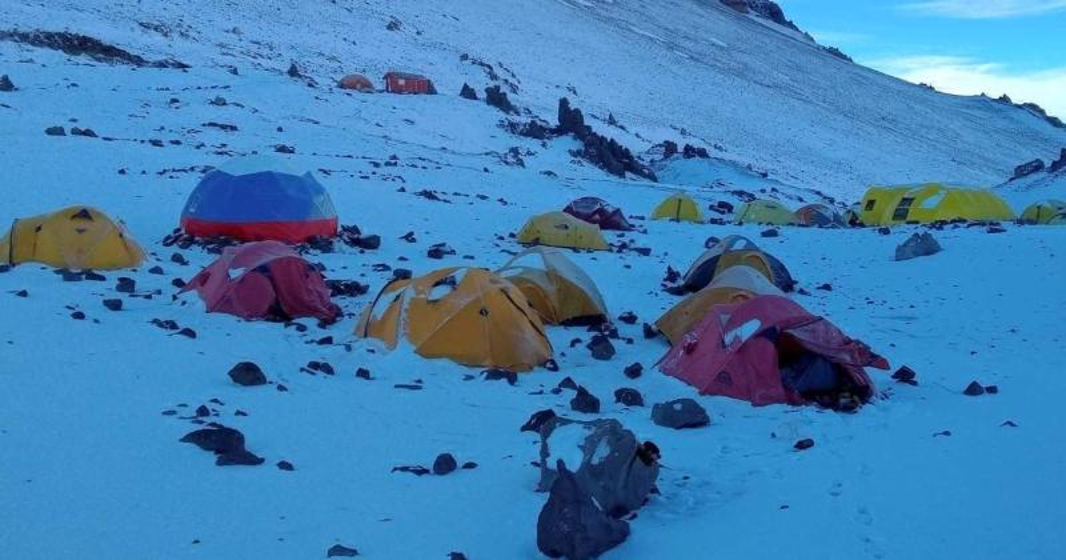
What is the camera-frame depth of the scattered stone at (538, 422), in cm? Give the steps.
Edge pixels: (525, 432), (551, 409)
True span parallel to the image plane ≈ 23.5 cm
Span in the image = √((551 − 525)² + (432 − 409)²) = 35 px
Focal length ≈ 1060 px
Distance from the camera = focal length × true span ÷ span in the image = 1060 × 23.5 ÷ 35 = 711.7 cm
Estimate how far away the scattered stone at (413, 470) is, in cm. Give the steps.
Edge pixels: (392, 468), (430, 472)
True span parallel to the image plane ≈ 23.1 cm
Span in the image = √((430 − 392)² + (472 − 468)²) = 38 px
Distance from the camera = focal length × true span ÷ span in the image = 1060 × 23.1 ÷ 38 = 644.4 cm
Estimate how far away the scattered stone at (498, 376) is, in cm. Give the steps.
Edge pixels: (483, 372), (518, 379)
True span parallel to the image plane ≈ 29.0 cm
Span in the image = √((518 − 483)² + (379 − 372)²) = 36 px
Distance from the camera = focal length × true span ÷ span in the image = 1060 × 29.0 ÷ 36 = 853.9 cm
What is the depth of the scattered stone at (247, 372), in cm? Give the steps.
Edge pixels: (227, 375), (264, 372)
True span parallel to the image plane ≈ 26.6 cm
Span in the image = √((264 − 227)² + (375 − 372)²) = 37 px
Distance from the camera = focal length × true span ÷ span in the image = 1060 × 26.6 ÷ 37 = 762.1 cm
